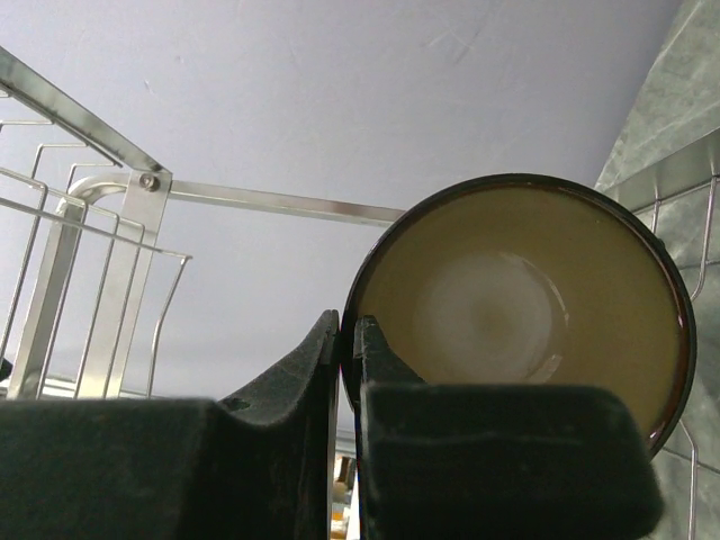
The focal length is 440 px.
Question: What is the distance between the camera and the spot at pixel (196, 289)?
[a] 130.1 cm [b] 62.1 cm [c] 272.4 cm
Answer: [b]

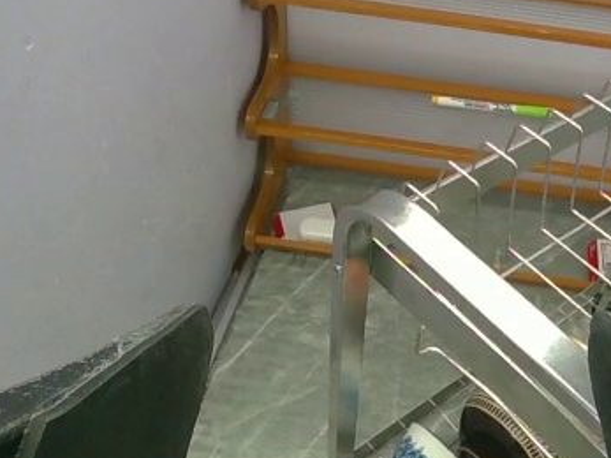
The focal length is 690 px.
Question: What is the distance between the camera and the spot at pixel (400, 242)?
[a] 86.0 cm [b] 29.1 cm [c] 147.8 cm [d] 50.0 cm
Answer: [b]

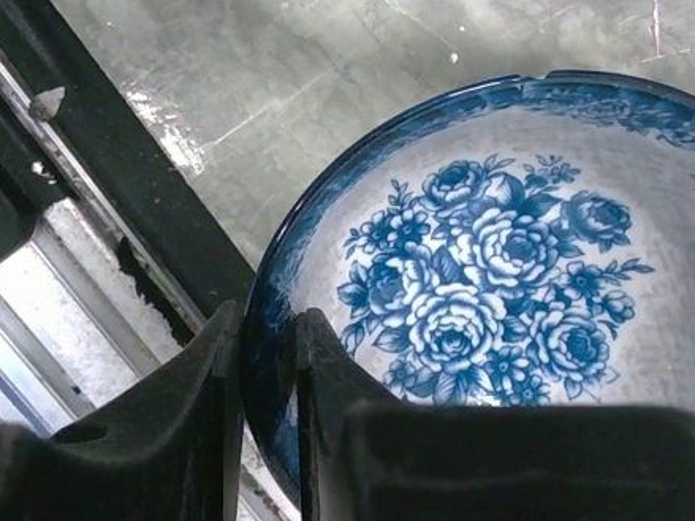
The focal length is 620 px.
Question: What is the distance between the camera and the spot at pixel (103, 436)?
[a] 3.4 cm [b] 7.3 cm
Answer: [b]

